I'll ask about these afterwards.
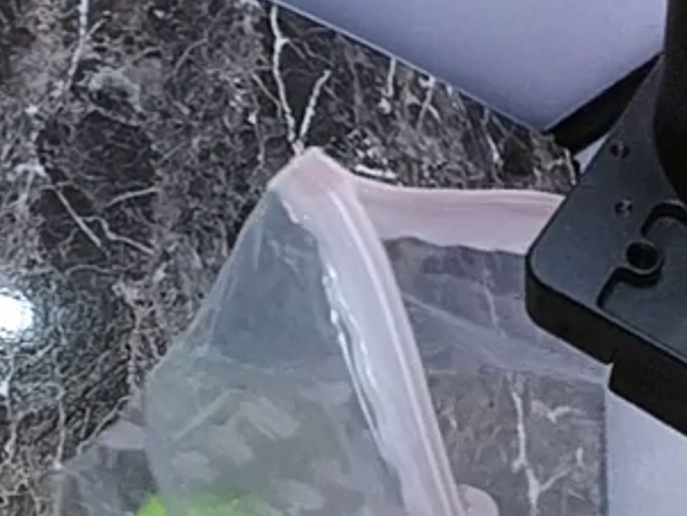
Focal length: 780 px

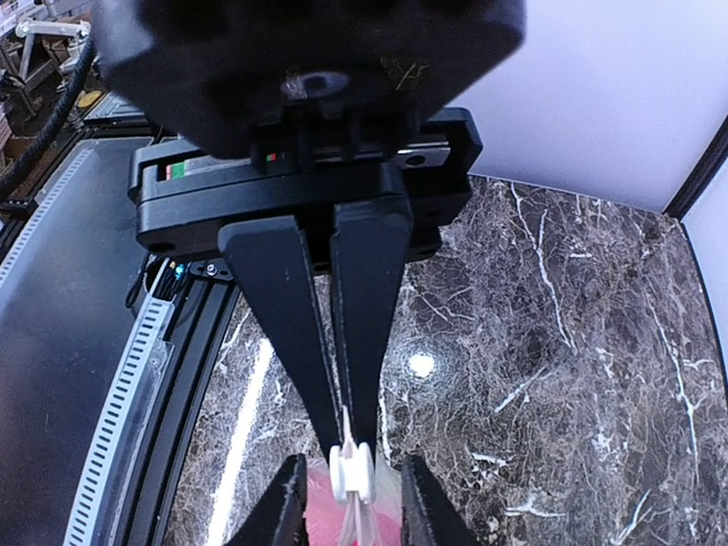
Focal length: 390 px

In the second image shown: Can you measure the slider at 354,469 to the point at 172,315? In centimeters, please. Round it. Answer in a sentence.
The slider at 354,469 and the point at 172,315 are 43 centimetres apart.

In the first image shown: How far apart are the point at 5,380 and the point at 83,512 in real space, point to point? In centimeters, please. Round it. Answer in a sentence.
The vector from the point at 5,380 to the point at 83,512 has a length of 8 centimetres.

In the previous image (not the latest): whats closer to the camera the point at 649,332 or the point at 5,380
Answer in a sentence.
Between the point at 649,332 and the point at 5,380, the lens is nearest to the point at 649,332.

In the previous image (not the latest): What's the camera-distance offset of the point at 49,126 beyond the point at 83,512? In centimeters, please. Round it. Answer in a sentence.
The point at 49,126 is farther from the camera than the point at 83,512 by 8 centimetres.

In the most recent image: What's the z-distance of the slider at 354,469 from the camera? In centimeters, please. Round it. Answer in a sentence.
The camera is separated from the slider at 354,469 by 9 centimetres.

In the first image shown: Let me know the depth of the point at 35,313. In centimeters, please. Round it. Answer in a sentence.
The camera sees the point at 35,313 at a depth of 41 centimetres.

